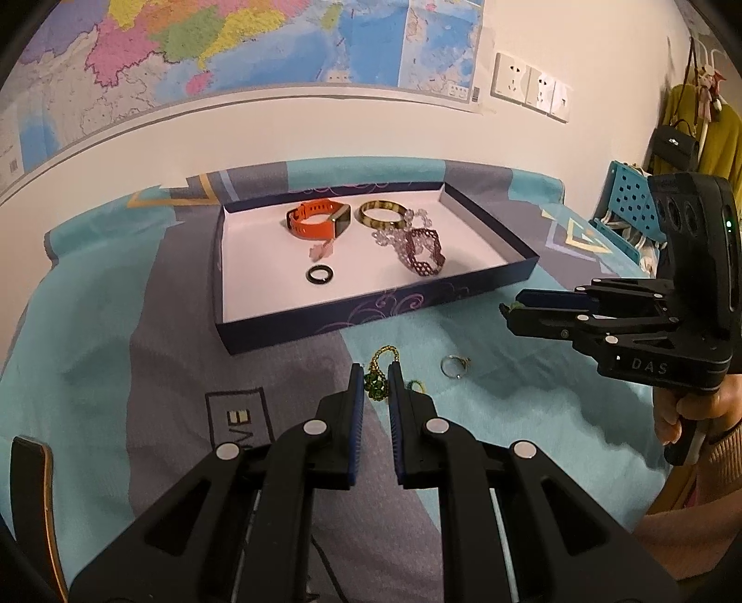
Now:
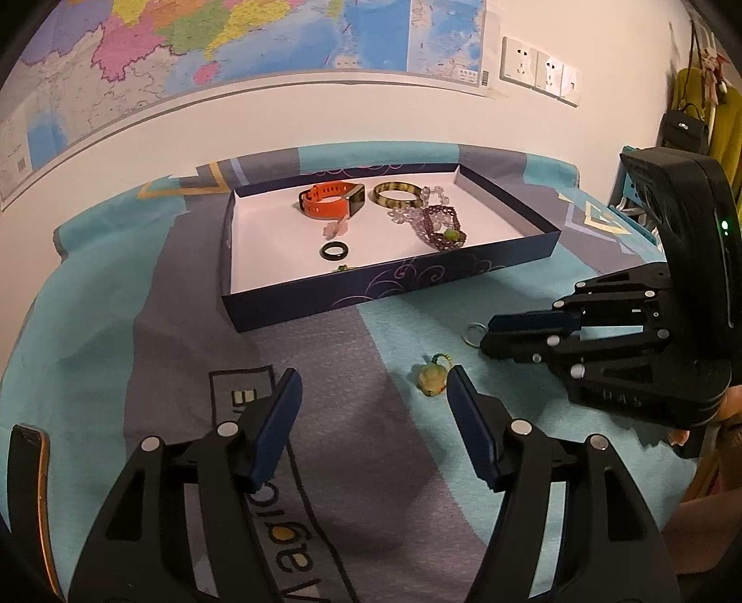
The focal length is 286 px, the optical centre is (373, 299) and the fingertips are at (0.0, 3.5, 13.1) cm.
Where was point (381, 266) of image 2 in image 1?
[364, 297]
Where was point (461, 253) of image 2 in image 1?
[440, 283]
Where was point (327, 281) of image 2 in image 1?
[313, 310]
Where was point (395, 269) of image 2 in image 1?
[376, 299]
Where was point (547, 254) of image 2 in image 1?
[525, 277]
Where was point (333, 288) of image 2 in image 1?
[317, 315]
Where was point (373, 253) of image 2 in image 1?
[356, 277]
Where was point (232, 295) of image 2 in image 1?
[225, 323]
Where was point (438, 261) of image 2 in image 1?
[417, 290]
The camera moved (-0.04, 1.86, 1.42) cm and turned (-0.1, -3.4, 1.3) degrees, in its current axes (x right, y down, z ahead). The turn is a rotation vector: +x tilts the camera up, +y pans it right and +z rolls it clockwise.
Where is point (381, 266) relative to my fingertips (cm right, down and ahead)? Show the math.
In image 1: (364, 297)
Lens distortion: small
Without the rotation = (364, 297) rotated by (0.1, 3.4, -1.3) degrees = (381, 297)
Parallax in y = 297 − 266 = 31 px
Pixels from centre = 297 − 299 = -2 px
Depth = (focal length × move down − pixels from centre × move ahead) / parallax = (286 × 1.86 − (-2) × 1.42) / 31 = (531.96 − (-2.84)) / 31 = 534.8 / 31 = 17.3 cm
Right of the camera = (x − centre x) × depth / focal length = (381 − 373) × 17.3 / 286 = 0.5 cm
Down from the camera = (y − centre y) × depth / focal length = (266 − 299) × 17.3 / 286 = -2.0 cm
From the fingertips = (right, down, depth) − fingertips = (0.5, -2.0, 17.3) − (0.0, 3.5, 13.1) = (0.5, -5.5, 4.2) cm
Would closing now pinch that exact spot? no
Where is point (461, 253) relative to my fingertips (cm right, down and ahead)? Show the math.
In image 1: (440, 283)
Lens distortion: small
Without the rotation = (440, 283) rotated by (0.1, 3.4, -1.3) degrees = (458, 281)
Parallax in y = 281 − 253 = 28 px
Pixels from centre = 281 − 299 = -18 px
Depth = (focal length × move down − pixels from centre × move ahead) / parallax = (286 × 1.86 − (-18) × 1.42) / 28 = (531.96 − (-25.56)) / 28 = 557.52 / 28 = 19.9 cm
Right of the camera ≈ 6.4 cm
Down from the camera ≈ -3.3 cm
From the fingertips = (right, down, depth) − fingertips = (6.4, -3.3, 19.9) − (0.0, 3.5, 13.1) = (6.4, -6.8, 6.8) cm
Would closing now pinch that exact spot? no
